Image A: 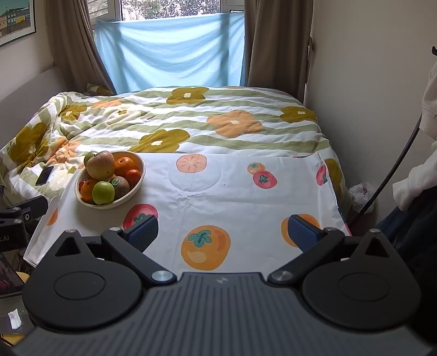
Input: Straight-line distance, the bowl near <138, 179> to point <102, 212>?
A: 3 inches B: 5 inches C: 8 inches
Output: B
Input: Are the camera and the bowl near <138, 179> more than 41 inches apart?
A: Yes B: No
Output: B
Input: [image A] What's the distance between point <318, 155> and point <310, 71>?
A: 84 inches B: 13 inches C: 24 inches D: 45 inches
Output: D
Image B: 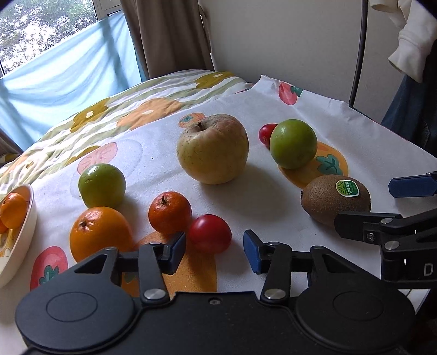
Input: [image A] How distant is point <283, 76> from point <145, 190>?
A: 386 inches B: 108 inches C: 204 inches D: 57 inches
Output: D
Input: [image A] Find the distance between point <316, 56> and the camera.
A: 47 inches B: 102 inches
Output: A
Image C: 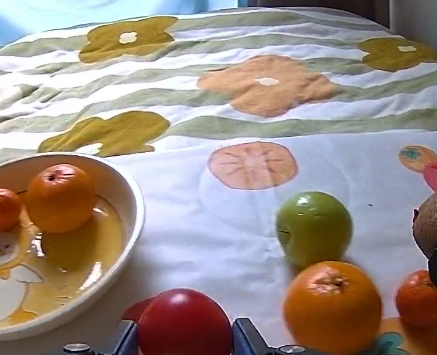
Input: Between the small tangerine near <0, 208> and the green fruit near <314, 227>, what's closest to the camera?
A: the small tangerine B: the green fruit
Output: B
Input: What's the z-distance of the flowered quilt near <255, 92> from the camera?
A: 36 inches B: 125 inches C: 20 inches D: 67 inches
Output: A
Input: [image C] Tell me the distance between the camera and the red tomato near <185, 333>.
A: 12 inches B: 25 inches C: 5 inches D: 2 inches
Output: C
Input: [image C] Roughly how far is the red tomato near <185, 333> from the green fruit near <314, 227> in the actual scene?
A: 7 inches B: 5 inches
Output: A
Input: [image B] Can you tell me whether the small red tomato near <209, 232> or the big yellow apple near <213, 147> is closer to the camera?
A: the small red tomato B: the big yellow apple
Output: A
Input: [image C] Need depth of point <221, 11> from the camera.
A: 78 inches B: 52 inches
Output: B
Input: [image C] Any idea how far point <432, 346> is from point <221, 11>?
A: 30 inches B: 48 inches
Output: B
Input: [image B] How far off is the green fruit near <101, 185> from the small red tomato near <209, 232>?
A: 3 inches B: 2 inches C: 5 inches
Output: C
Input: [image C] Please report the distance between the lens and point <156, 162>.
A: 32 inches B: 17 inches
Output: B
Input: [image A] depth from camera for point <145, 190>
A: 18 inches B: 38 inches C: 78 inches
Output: A
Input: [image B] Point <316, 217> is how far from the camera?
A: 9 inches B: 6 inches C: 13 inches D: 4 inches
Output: B
